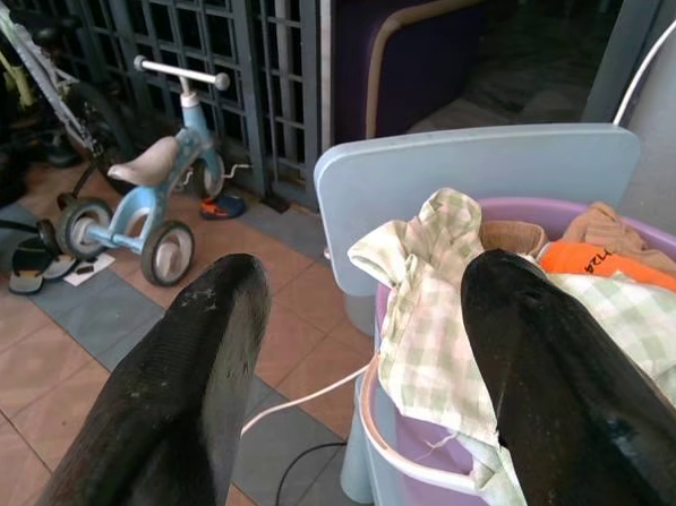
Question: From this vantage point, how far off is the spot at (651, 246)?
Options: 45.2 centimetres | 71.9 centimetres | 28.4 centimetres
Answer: 45.2 centimetres

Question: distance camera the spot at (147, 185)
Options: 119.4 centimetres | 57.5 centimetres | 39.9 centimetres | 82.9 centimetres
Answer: 119.4 centimetres

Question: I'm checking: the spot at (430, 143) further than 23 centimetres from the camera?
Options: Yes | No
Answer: Yes

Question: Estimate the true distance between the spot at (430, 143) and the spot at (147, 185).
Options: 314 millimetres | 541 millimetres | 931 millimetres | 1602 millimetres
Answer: 931 millimetres

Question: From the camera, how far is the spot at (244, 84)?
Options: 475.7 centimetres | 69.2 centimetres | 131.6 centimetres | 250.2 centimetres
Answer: 131.6 centimetres

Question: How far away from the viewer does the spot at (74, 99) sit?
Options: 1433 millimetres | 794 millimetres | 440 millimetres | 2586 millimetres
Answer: 1433 millimetres

